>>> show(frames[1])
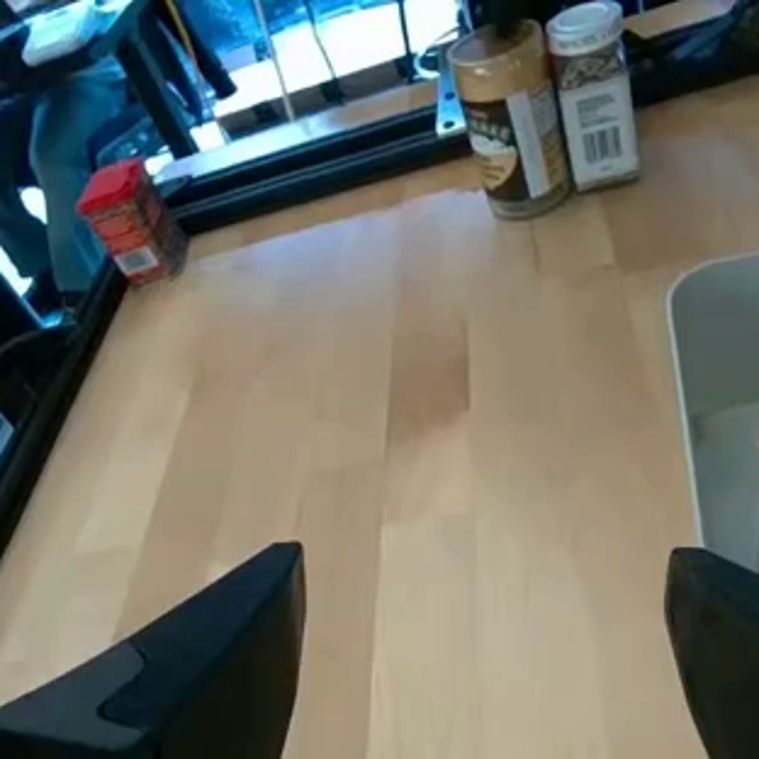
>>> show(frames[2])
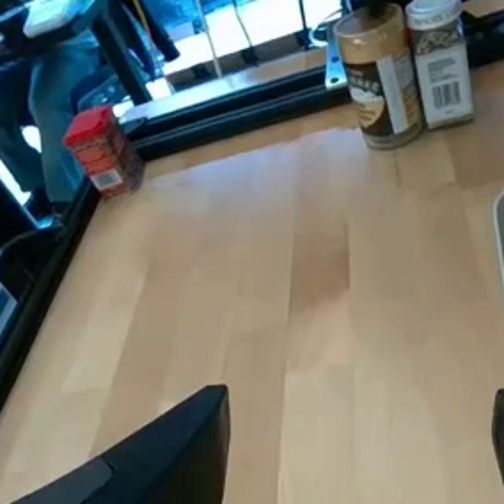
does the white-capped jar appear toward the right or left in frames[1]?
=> right
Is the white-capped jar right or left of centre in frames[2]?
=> right
